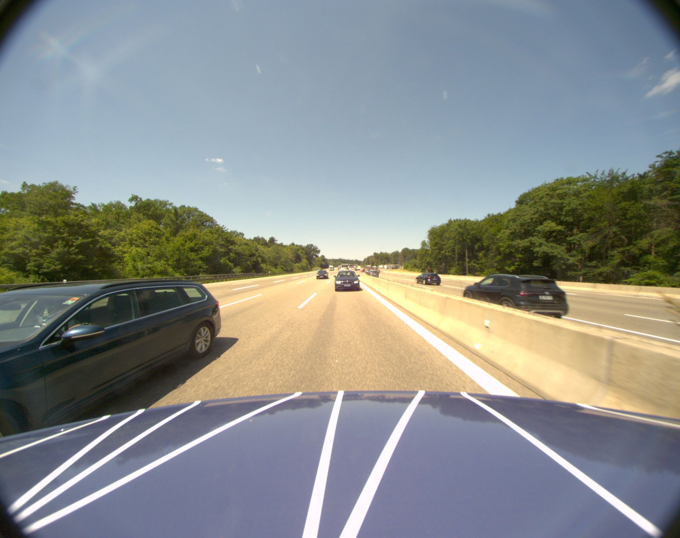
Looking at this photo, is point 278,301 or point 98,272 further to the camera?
point 98,272

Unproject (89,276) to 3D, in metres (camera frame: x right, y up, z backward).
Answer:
(-24.21, -0.45, -22.95)

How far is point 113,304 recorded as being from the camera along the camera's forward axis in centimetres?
296

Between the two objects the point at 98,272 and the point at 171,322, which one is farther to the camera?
the point at 98,272

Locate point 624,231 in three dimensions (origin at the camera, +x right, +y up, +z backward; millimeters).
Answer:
(52671, 7396, -44417)

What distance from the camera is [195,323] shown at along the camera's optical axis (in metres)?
4.16

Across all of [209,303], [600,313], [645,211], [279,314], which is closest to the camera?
[209,303]

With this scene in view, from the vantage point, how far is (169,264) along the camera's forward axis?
37227mm

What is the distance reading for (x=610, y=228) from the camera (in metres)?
46.5

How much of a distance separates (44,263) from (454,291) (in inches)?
1337

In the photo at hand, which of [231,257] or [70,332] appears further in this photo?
[231,257]

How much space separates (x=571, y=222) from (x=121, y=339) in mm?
71670

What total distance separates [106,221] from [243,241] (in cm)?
2899

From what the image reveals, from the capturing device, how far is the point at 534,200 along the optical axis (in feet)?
181

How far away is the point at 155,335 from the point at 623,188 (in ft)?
216

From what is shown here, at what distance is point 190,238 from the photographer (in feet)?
144

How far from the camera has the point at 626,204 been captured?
127 feet

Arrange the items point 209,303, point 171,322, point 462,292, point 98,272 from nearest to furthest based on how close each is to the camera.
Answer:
point 171,322
point 209,303
point 462,292
point 98,272

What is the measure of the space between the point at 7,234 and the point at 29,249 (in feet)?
140

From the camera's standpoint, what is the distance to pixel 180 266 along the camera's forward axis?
37.0 m

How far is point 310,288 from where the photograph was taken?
21.2m

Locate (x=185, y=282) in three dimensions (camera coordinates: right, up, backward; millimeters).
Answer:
(-18708, -1323, -28640)

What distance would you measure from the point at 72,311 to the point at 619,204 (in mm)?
63453
